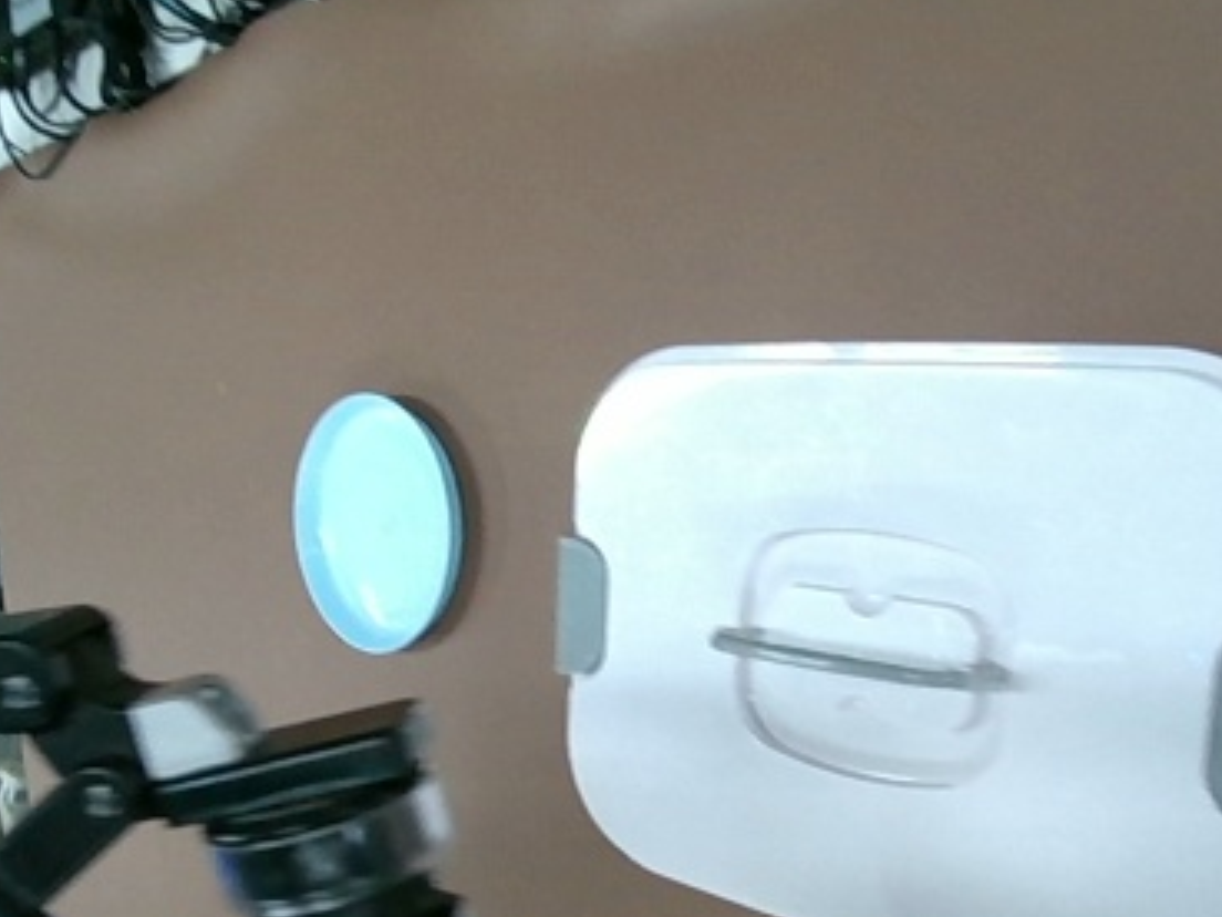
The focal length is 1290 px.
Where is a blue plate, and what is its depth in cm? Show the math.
Location: (380, 516)
Edges: (380, 397), (380, 652)
Apparent span = 652 − 397 = 255 px
Physical span ≈ 18.1 cm
Depth = focal length × physical span ÷ apparent span = 1290 × 18.1 ÷ 255 = 91.6 cm
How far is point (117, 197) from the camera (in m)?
1.135
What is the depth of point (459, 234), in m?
0.852
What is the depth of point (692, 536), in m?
0.554
